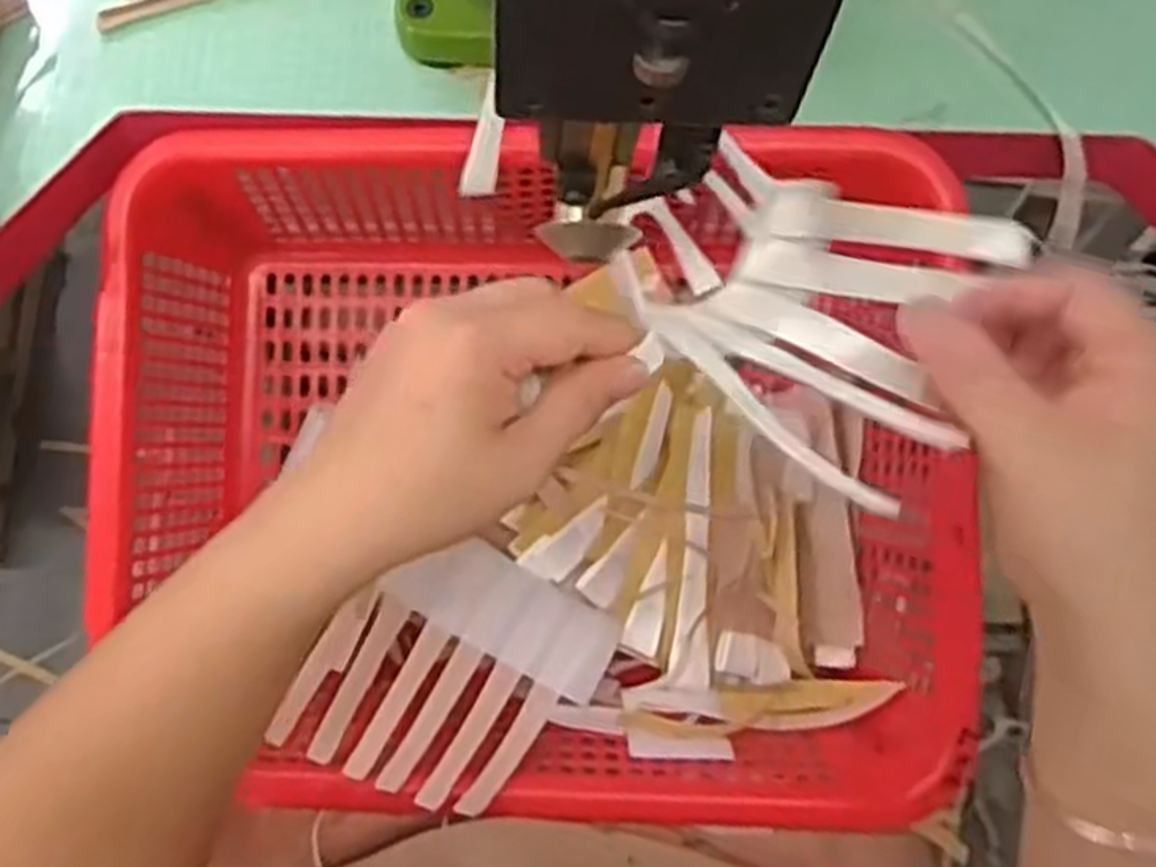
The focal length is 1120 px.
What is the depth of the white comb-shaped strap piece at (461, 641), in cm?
59.1
